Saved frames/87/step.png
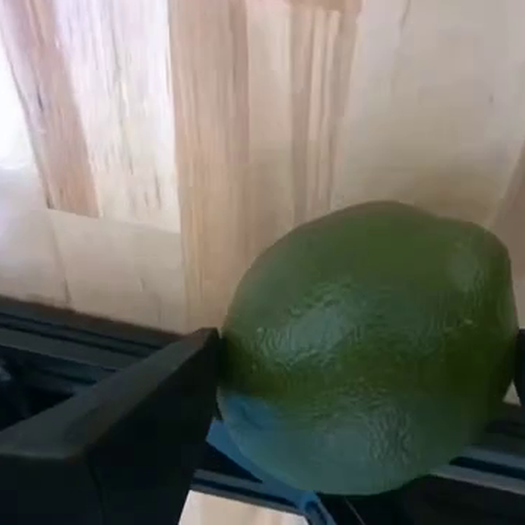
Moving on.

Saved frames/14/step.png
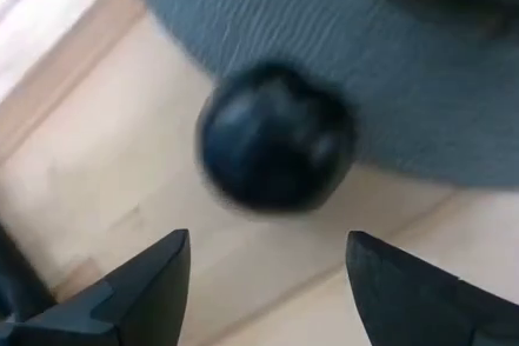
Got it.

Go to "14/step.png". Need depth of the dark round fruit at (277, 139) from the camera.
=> roughly 12.0 cm
